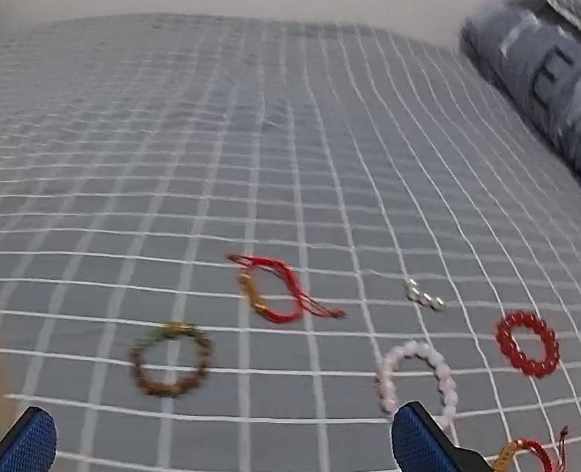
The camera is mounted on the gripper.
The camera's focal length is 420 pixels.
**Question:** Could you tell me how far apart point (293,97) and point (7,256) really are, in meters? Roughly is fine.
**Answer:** 0.57 m

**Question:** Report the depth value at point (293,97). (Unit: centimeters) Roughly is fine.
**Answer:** 75 cm

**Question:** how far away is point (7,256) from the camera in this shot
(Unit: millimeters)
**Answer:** 326 mm

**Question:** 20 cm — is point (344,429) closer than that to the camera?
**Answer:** nope

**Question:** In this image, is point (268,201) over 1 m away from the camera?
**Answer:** nope

